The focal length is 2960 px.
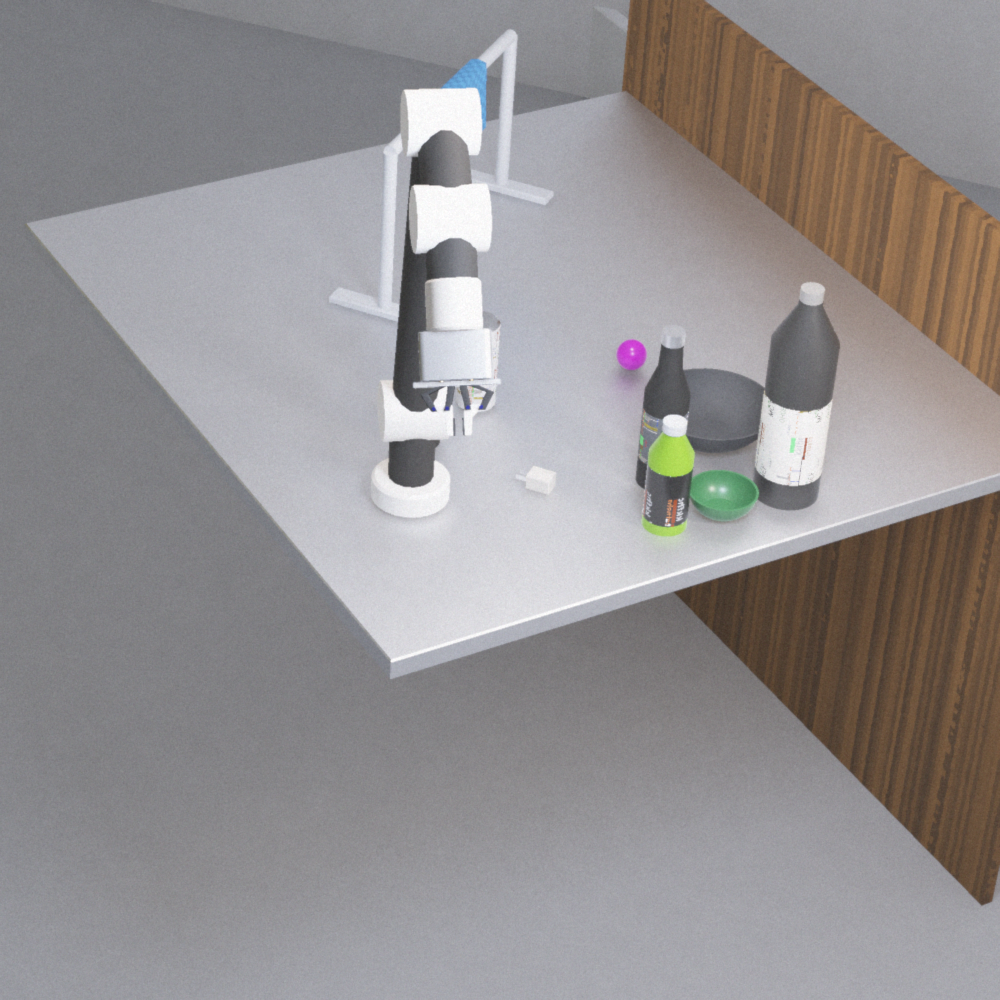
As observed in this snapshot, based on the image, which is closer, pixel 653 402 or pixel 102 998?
pixel 653 402

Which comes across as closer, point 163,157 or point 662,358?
point 662,358

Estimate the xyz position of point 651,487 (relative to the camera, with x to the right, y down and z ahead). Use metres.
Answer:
(0.192, -0.016, 3.754)

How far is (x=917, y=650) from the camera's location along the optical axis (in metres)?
4.444

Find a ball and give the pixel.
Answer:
[631,354]

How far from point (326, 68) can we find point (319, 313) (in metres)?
2.499

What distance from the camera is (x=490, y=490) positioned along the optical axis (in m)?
3.847

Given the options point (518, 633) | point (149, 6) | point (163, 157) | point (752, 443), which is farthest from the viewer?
point (149, 6)

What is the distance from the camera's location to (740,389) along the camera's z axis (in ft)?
13.168

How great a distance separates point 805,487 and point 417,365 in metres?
0.551

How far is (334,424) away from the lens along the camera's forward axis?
155.57 inches

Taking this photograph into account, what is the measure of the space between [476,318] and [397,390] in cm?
37.4

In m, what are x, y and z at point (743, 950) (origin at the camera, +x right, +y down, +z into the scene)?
(0.359, 0.664, 4.358)

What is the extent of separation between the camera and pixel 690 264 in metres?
4.347

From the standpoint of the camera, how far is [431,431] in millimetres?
3726

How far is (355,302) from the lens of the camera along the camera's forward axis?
4184 millimetres

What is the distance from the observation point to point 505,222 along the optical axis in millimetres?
4416

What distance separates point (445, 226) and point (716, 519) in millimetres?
671

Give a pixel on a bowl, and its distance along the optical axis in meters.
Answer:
[722,410], 4.016 meters
